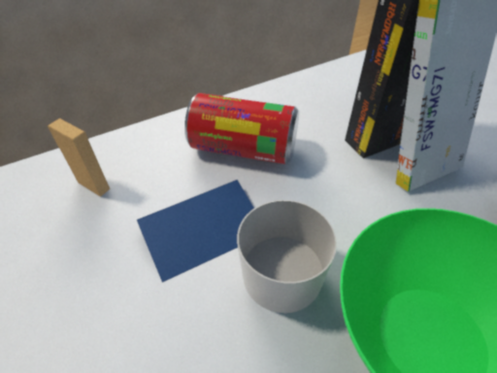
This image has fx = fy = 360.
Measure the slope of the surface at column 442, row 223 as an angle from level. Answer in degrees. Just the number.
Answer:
67
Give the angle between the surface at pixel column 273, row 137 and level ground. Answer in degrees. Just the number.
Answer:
58
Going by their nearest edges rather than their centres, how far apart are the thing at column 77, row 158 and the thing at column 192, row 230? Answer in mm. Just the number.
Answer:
66
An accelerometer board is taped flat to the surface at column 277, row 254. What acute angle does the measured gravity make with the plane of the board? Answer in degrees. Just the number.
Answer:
90
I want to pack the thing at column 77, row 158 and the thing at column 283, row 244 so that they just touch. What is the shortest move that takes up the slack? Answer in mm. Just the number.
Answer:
175
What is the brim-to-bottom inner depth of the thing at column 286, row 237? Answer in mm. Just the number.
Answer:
52
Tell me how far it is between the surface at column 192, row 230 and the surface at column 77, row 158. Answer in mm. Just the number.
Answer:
136
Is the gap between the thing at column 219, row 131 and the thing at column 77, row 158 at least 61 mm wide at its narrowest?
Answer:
yes
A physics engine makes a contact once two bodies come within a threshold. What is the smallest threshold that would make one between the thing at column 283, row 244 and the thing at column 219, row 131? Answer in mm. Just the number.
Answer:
87
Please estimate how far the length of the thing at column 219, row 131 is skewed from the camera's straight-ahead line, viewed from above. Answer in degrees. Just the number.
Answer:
75
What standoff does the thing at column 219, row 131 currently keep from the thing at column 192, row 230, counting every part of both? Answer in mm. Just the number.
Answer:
33
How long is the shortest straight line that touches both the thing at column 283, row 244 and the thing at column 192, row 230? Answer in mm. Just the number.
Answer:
9
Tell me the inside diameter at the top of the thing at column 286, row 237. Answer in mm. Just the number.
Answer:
77
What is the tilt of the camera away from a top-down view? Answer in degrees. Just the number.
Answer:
42
